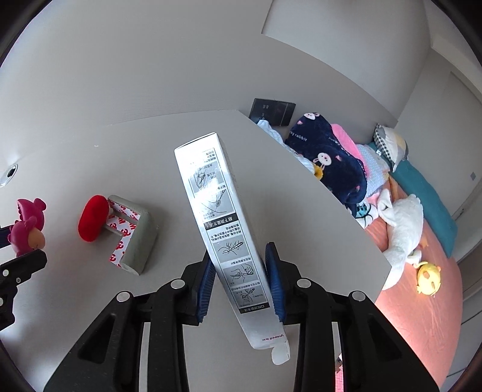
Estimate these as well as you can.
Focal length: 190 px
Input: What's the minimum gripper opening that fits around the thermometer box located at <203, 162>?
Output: 2.5 cm
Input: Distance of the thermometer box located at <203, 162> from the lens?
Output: 9.4 cm
